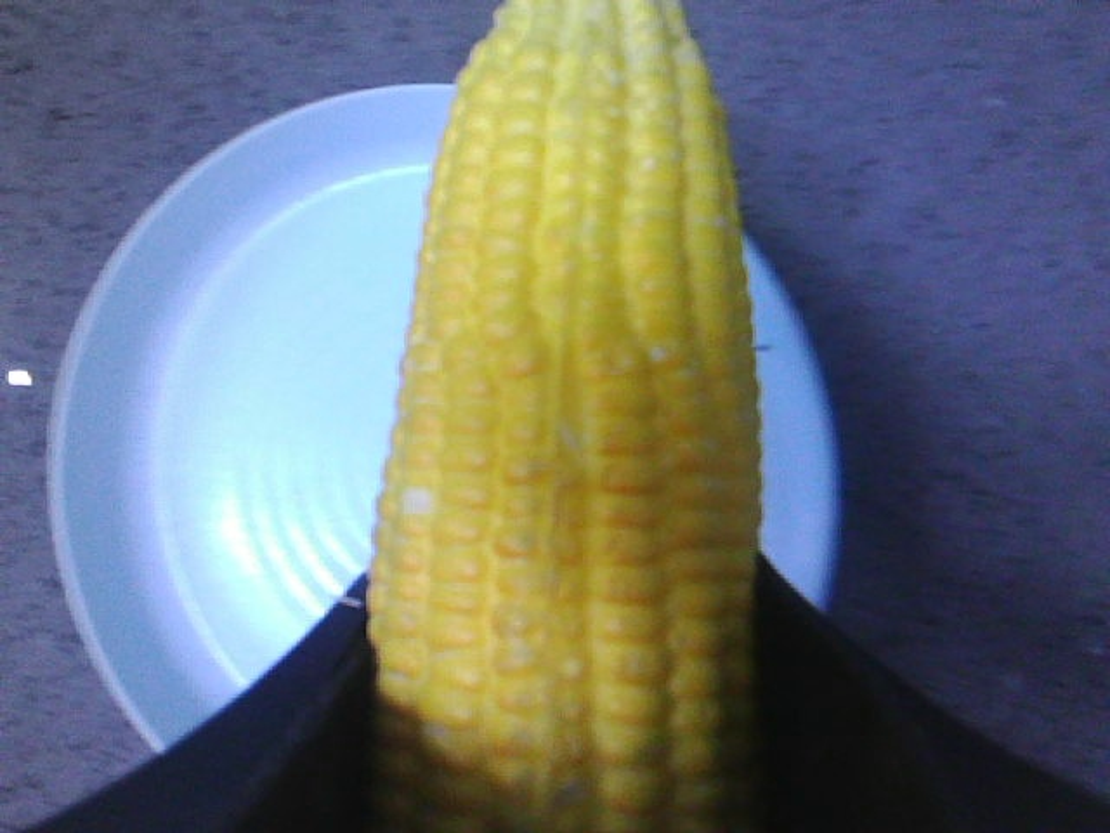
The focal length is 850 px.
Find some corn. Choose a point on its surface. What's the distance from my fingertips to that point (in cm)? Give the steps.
Where the fingertips would meet: at (571, 630), depth ~ 11.7 cm
Corn: at (561, 599), depth ~ 8.2 cm
Forward = object depth - fingertip depth = 8.2 - 11.7 = -3.5 cm
Right of the fingertips ~ -0.2 cm
Down from the fingertips ~ -1.2 cm
Straight-line distance = sqrt(forward**2 + right**2 + down**2) = sqrt((-3.5)**2 + (-0.2)**2 + (-1.2)**2) = 3.7 cm
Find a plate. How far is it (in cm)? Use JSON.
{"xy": [221, 417], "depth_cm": 22.5}
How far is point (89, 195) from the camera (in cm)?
24.4
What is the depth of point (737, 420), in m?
0.095
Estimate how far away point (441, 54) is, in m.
0.241
